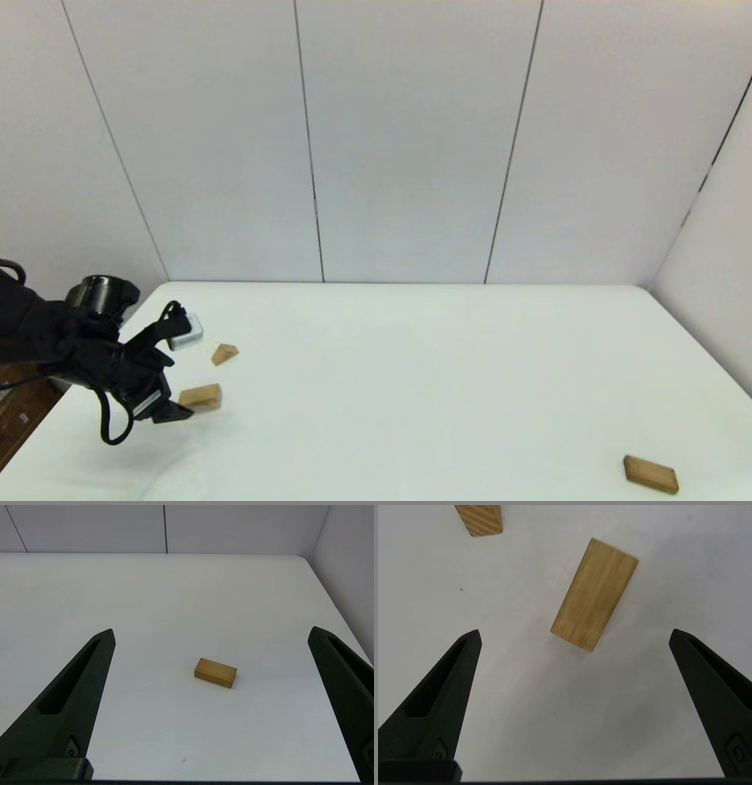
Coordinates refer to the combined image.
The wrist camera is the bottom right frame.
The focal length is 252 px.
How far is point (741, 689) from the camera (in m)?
0.082
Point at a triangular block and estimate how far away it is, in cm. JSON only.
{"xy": [479, 518], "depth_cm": 16.8}
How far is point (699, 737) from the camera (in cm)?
18.5
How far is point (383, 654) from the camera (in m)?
0.222
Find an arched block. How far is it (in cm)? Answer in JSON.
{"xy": [595, 594], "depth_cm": 14.5}
